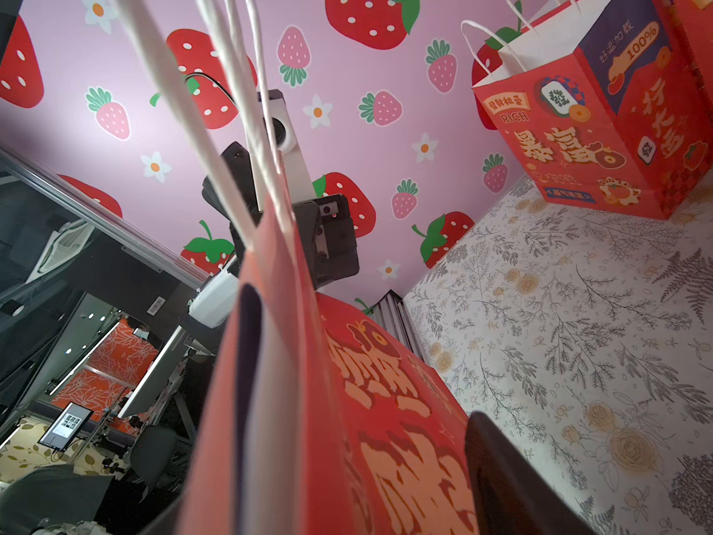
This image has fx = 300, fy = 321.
i need the depth for the spot at pixel <155, 253>
A: 44.0 inches B: 29.9 inches
=> B: 29.9 inches
i need the depth for the spot at pixel <612, 138>
A: 26.8 inches B: 14.2 inches
=> B: 14.2 inches
i need the depth for the spot at pixel <285, 139>
A: 4.4 inches B: 8.9 inches
=> B: 8.9 inches
i need the depth for the spot at pixel <670, 191>
A: 9.6 inches B: 15.4 inches
=> B: 15.4 inches
i need the depth for the spot at pixel <559, 391>
A: 72.9 inches B: 33.6 inches C: 7.1 inches D: 15.4 inches
=> D: 15.4 inches
